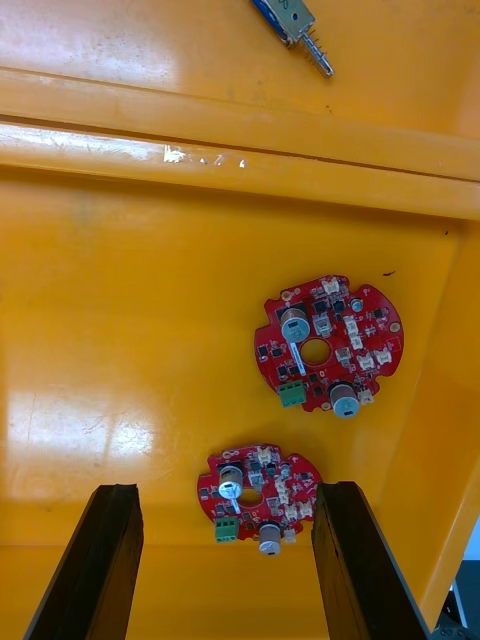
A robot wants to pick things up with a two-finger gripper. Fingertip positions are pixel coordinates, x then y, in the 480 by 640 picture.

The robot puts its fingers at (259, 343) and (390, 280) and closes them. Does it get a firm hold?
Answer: Yes

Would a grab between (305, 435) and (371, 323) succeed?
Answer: No

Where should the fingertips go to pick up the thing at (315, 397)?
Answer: [[271, 400], [402, 363]]

